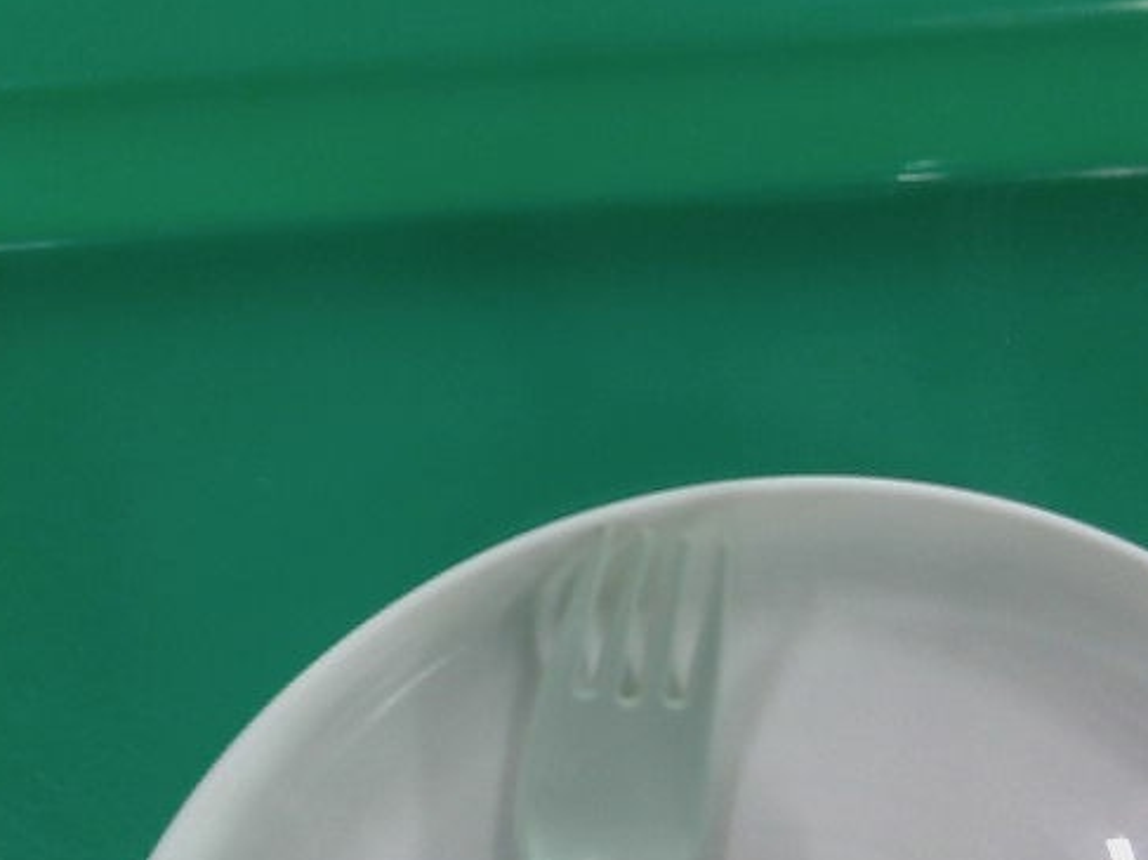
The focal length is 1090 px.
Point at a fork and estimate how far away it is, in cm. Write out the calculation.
Pixel: (611, 788)
Edges: (518, 780), (706, 795)
Size in pixels = √((706 − 518)² + (795 − 780)²) = 189 px
True size ≈ 2.6 cm
Distance from the camera = focal length × true size ÷ size in pixels = 1090 × 2.6 ÷ 189 = 15.0 cm
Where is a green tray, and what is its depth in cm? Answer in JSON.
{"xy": [229, 290], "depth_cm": 15.6}
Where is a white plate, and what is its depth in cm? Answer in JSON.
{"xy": [1003, 733], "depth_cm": 15.4}
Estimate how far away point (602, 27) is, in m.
0.123
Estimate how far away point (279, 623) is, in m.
0.157
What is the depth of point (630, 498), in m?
0.157
